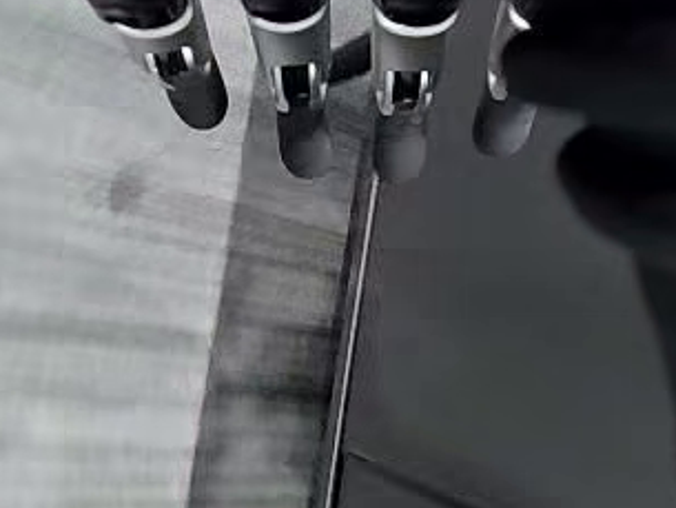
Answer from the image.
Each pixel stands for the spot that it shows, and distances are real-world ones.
straight-line distance the spot at pixel (167, 342) to the spot at pixel (32, 202): 17.5 centimetres.
camera-to-spot at pixel (58, 209) distance: 61.9 centimetres.
estimated depth of the spot at pixel (227, 411): 70.7 centimetres.
range the spot at pixel (355, 174) to the spot at pixel (227, 411): 29.5 centimetres.
depth difference (the spot at pixel (355, 174) farther than the spot at pixel (23, 247)): 18.5 centimetres.
nearest to cam (the spot at pixel (393, 134)|the spot at pixel (32, 202)): The spot at pixel (393, 134).
measured depth of the spot at pixel (167, 342): 67.2 centimetres.
